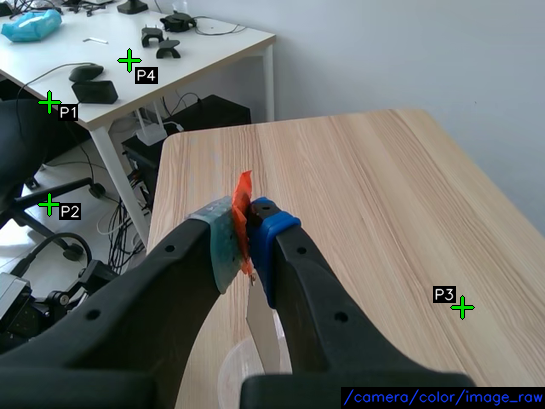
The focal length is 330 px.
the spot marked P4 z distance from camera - 1.011 m
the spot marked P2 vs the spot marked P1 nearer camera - The spot marked P1
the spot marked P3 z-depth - 0.429 m
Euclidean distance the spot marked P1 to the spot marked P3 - 1.030 m
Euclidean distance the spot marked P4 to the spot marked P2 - 0.993 m
